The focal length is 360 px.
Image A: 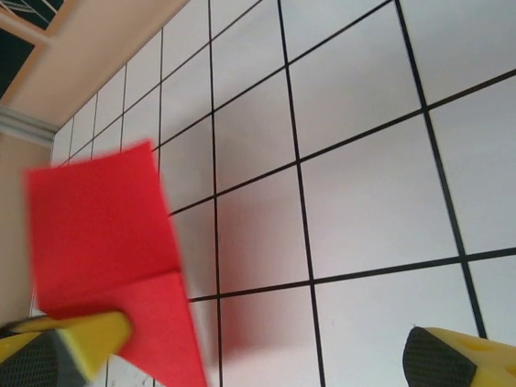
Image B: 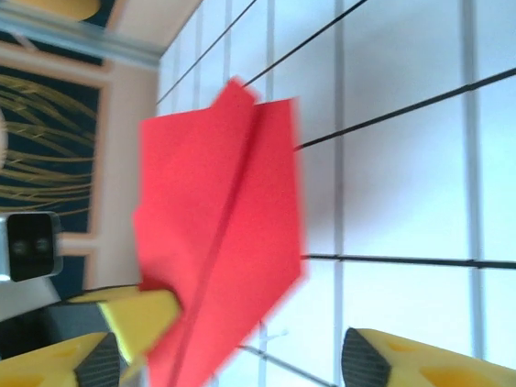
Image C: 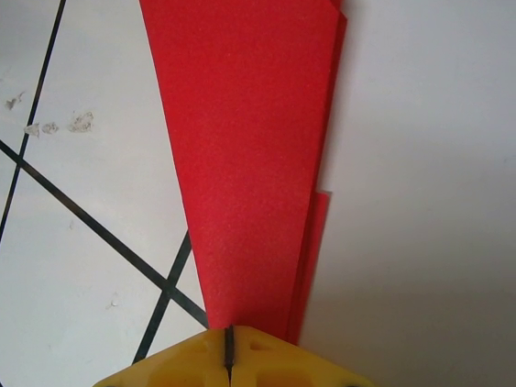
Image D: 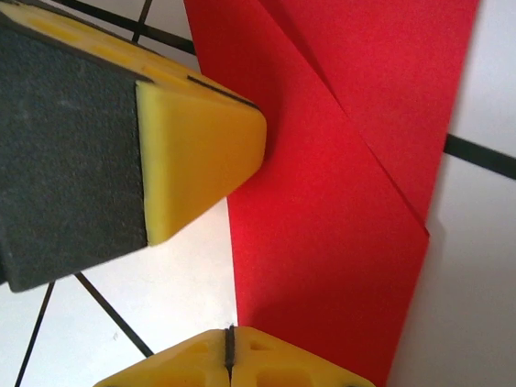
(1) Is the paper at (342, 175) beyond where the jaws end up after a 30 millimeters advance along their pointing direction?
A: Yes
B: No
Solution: B
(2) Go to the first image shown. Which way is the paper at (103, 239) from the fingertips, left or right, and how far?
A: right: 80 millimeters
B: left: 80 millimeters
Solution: B
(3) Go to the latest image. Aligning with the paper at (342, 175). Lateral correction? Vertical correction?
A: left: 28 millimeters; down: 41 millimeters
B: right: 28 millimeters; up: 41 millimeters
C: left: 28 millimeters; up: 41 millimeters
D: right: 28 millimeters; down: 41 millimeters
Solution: B
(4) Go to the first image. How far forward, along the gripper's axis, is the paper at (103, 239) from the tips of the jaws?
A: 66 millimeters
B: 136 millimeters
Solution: B
